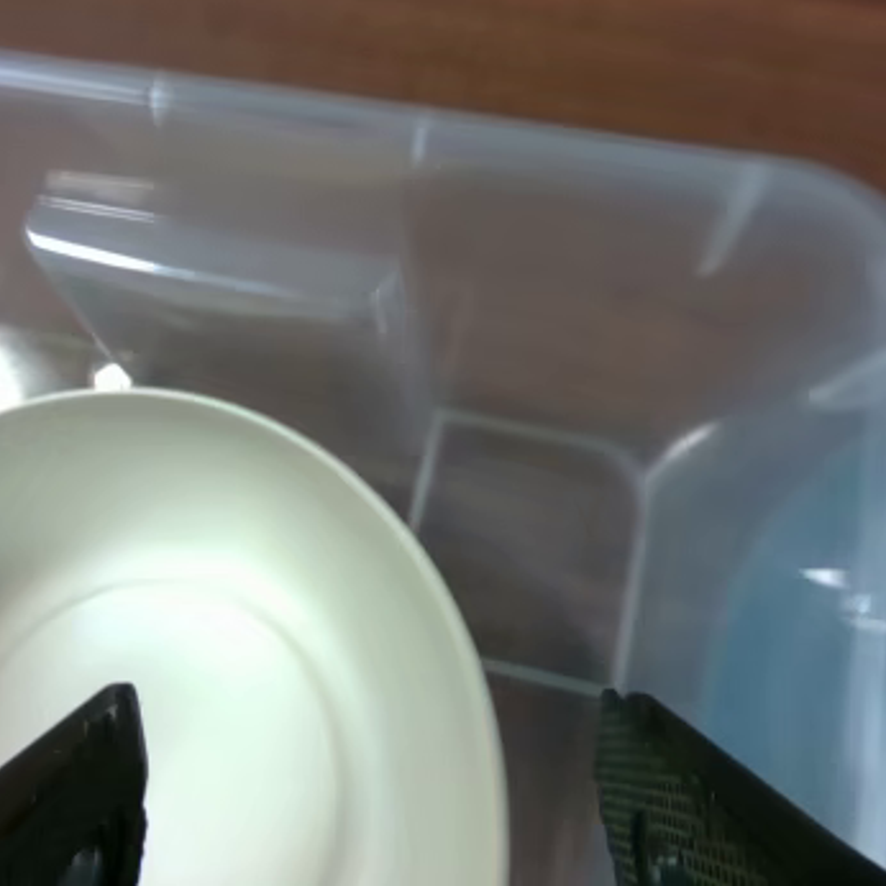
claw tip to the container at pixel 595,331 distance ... 133 mm
